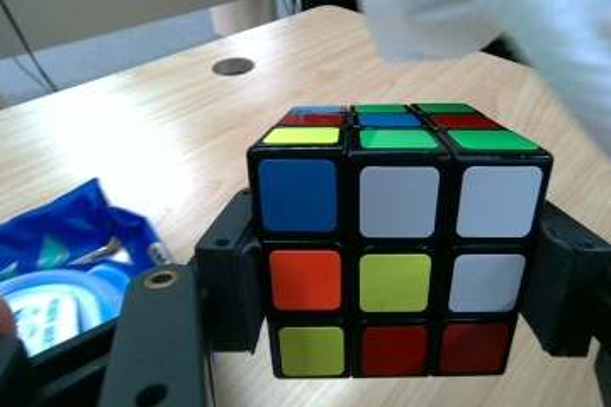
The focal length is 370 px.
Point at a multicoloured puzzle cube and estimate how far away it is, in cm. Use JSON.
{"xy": [399, 187], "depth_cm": 7.6}
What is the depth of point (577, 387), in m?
0.185
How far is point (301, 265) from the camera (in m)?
0.082
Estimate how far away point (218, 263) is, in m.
0.071
